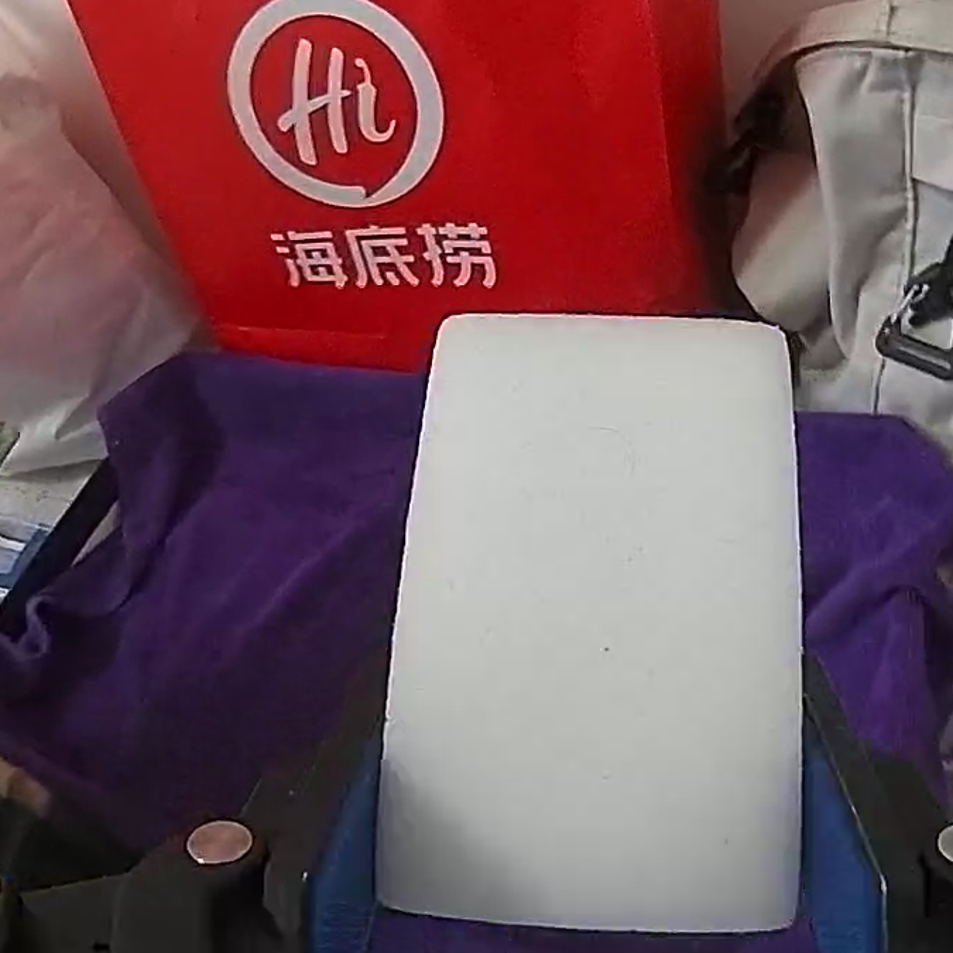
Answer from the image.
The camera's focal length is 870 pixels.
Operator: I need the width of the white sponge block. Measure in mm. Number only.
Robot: 51
